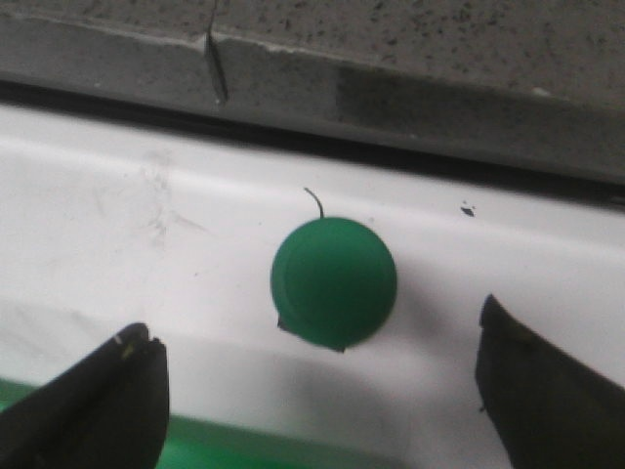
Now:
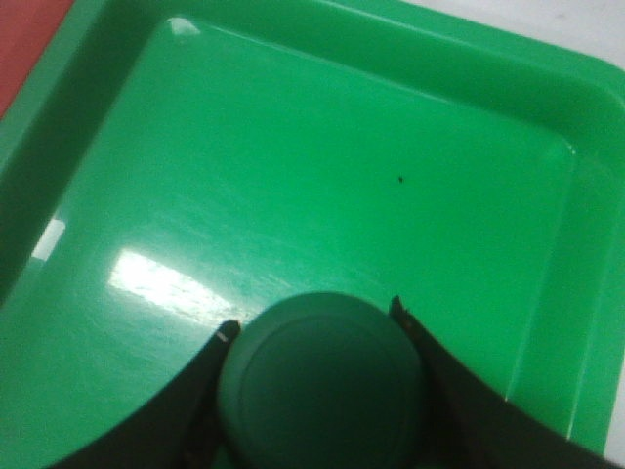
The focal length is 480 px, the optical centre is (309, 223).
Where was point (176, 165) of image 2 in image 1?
out of view
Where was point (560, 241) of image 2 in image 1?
out of view
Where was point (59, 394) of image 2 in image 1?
out of view
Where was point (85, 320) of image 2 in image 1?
out of view
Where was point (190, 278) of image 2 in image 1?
out of view
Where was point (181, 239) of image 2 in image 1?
out of view
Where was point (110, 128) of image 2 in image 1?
out of view
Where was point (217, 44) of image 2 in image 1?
out of view
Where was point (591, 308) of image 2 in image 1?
out of view
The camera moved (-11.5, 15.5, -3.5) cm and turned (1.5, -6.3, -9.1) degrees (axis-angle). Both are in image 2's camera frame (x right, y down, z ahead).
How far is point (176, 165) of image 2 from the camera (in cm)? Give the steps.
Same point in image 1: out of view, so can't triangulate
Depth by eye ≈ 22.9 cm
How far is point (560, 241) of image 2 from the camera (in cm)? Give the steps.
Same point in image 1: out of view, so can't triangulate
Depth by eye ≈ 20.9 cm
